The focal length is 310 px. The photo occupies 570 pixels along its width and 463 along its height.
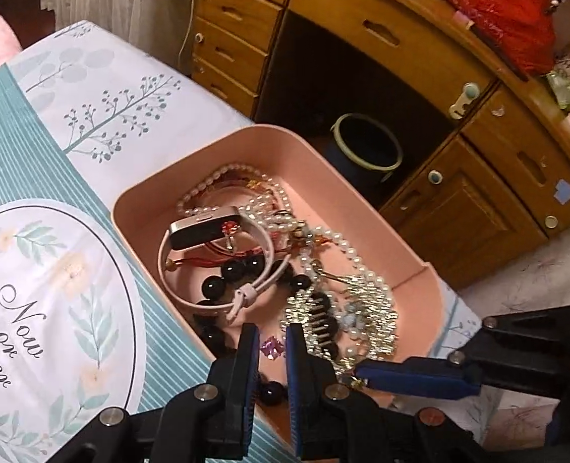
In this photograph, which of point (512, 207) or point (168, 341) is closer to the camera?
point (168, 341)

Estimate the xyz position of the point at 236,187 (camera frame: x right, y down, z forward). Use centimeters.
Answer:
(-3.4, -3.2, 21.9)

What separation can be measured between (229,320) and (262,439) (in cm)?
7.9

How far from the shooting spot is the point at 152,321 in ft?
0.554

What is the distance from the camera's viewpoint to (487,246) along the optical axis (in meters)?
0.681

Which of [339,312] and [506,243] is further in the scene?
[506,243]

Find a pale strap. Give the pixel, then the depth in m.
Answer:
(269,251), 0.175 m

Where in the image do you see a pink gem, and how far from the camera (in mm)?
[273, 348], 177 mm

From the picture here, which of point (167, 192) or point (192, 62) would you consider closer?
point (167, 192)

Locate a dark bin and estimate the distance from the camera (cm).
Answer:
[365, 148], 100.4 cm

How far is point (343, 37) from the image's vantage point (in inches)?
23.80

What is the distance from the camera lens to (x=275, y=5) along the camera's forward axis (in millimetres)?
644

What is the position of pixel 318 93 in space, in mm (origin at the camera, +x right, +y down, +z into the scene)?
(126, -518, 1082)

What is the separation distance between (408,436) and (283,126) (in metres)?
1.160

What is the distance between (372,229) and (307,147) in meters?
0.068

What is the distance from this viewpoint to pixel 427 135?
940 mm

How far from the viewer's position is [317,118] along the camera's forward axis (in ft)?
4.029

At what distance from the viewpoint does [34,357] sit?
0.441 ft

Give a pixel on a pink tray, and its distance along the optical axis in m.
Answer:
(323, 173), 0.203 m

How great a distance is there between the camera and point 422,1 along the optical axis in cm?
47.2

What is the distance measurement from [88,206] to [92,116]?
0.097 metres

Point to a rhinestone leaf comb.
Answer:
[363,314]
